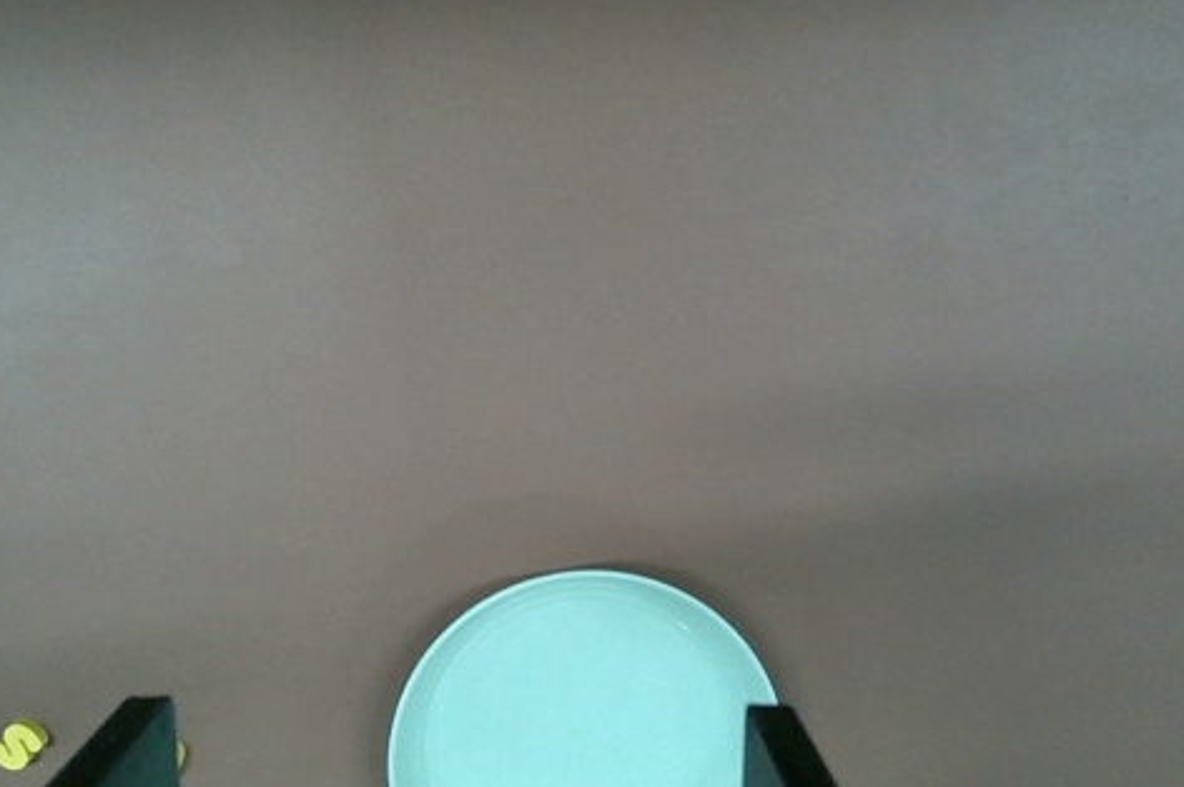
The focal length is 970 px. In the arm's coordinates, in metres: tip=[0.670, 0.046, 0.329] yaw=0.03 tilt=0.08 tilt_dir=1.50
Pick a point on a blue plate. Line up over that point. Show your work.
Blue plate: pixel (568, 725)
Going straight down, the gripper lands at: (501, 465)
Gap right in the picture ≈ 0.032 m
Gap up in the picture ≈ -0.136 m
Picture right, in the arm's axes = (cos(yaw), sin(yaw)) = (cos(0.03), sin(0.03)) = (1.000, 0.030)
Picture up, in the arm's axes = (-sin(yaw), cos(yaw)) = (-0.030, 1.000)
Move = gap right × picture right + gap up × picture up = 0.032 × (1.000, 0.030) + (-0.136) × (-0.030, 1.000) = (0.036, -0.135) m
Target = tip + move = (0.670, 0.046) + (0.036, -0.135) = (0.706, -0.089) m
Length of the move = √(0.036² + (-0.135)²) = 0.140 m
Lined up to begin with (within 0.02 m)? 0.140 ≥ 0.02, so no
